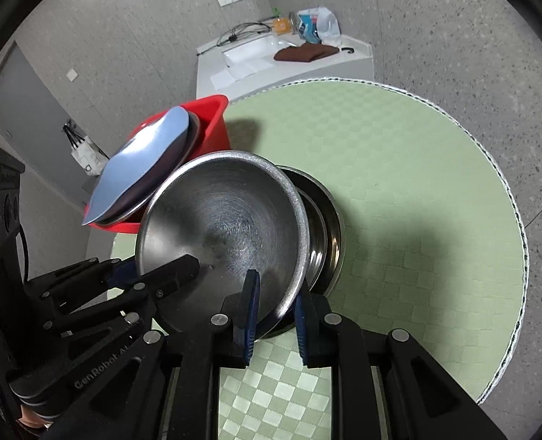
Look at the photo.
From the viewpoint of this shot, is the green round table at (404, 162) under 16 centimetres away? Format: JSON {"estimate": false}
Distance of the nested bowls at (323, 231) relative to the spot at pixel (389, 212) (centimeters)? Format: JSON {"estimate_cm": 8.8}
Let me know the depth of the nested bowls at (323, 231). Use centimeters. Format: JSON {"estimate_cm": 16.9}
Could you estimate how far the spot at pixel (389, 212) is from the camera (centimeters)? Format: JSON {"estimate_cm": 20.4}
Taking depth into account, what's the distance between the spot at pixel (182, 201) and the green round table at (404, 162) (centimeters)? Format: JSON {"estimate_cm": 23.6}
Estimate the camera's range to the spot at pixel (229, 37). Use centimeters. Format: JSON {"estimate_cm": 109.1}
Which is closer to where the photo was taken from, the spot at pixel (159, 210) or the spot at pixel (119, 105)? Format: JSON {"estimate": "spot at pixel (159, 210)"}
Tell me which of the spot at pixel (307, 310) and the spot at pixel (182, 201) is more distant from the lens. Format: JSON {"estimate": "spot at pixel (182, 201)"}
